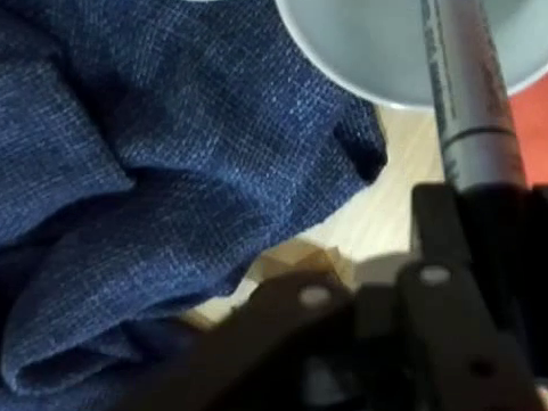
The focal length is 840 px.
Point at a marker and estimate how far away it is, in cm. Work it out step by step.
Location: (467, 85)
Edge pixels: (425, 47), (488, 34)
Apparent size = √((488 − 425)² + (47 − 34)²) = 64 px
True size ≈ 1.5 cm
Distance from the camera = focal length × true size / apparent size = 840 × 1.5 / 64 = 19.7 cm
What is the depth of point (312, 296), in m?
0.119
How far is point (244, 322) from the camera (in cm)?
11.3
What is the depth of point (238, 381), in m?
0.101
